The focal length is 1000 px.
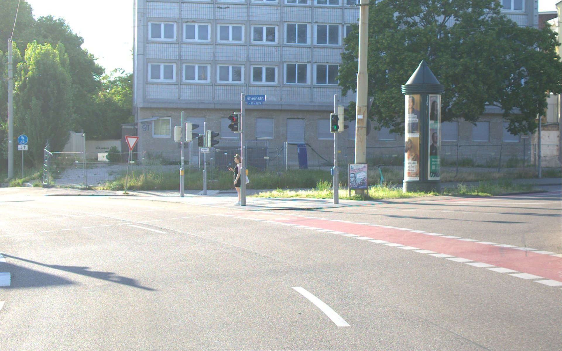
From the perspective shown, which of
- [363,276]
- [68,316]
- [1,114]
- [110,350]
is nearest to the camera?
[110,350]

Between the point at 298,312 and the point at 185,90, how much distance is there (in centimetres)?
5792

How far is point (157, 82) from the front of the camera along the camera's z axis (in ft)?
219

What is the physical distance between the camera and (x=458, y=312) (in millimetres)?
10034

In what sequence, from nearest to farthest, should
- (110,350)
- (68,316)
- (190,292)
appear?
(110,350) < (68,316) < (190,292)

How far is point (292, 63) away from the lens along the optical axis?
68.3 m

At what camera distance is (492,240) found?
57.7ft

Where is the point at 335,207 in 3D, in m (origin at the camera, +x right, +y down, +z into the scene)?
(1.63, 1.02, 28.92)

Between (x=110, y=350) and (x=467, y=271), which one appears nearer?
(x=110, y=350)

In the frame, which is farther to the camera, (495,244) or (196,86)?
(196,86)

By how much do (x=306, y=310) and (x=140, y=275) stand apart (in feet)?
12.2

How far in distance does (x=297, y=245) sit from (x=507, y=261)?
423 centimetres

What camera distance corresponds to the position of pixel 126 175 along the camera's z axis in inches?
2271

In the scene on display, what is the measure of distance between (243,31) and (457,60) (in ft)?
70.7

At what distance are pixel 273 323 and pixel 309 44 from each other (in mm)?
59833

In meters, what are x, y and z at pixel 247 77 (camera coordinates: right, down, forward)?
(-2.17, -6.39, 67.91)

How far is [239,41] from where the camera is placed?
221ft

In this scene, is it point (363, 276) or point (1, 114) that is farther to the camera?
point (1, 114)

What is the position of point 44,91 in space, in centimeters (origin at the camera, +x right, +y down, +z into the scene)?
(-1589, -541, 6779)

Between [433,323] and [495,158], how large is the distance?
6273 cm

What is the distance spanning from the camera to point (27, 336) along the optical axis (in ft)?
29.2

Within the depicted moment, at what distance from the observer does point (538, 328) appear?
8.94 meters

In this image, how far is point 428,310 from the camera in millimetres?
10163
